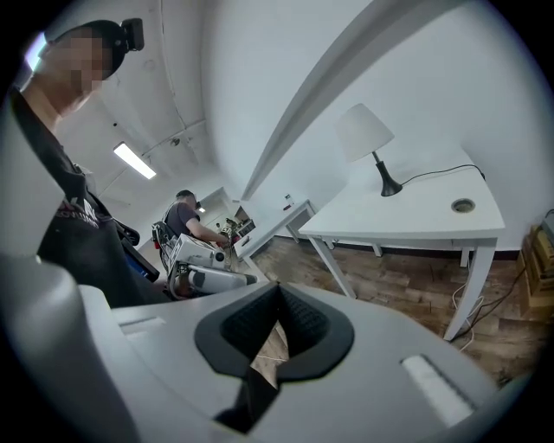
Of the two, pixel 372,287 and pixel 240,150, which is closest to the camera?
pixel 372,287

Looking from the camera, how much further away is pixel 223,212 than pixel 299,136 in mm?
3508

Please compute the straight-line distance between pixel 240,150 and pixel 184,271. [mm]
1871

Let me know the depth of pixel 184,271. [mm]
161

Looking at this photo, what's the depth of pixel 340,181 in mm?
988

